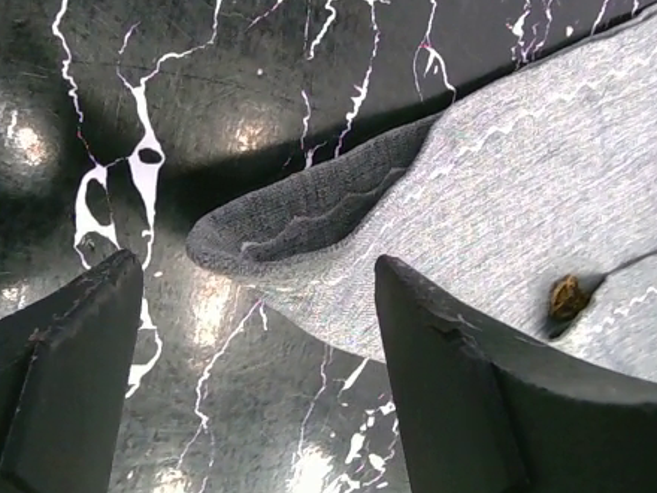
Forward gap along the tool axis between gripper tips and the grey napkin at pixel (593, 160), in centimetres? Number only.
12.6

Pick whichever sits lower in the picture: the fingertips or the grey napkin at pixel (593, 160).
the fingertips

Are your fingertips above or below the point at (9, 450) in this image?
above

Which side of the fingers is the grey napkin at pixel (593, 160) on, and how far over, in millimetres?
167 right

